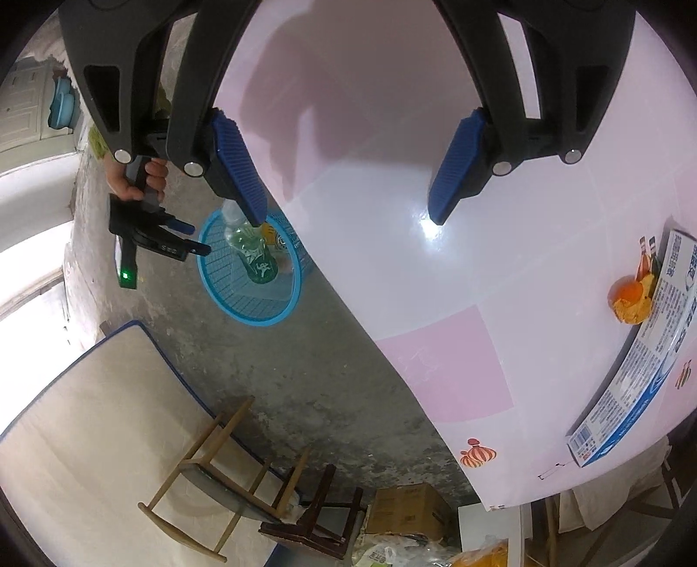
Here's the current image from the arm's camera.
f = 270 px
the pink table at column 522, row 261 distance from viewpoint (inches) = 4.8
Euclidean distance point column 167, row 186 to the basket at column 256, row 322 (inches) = 24.5
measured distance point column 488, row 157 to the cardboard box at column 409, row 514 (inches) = 52.8
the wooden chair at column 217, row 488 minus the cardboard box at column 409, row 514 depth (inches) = -7.2
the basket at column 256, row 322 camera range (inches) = 21.3
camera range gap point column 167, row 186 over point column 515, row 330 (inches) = 22.8
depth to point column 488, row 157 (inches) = 2.7
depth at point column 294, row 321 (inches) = 30.9
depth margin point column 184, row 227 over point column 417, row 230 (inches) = 10.1
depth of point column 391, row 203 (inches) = 5.1
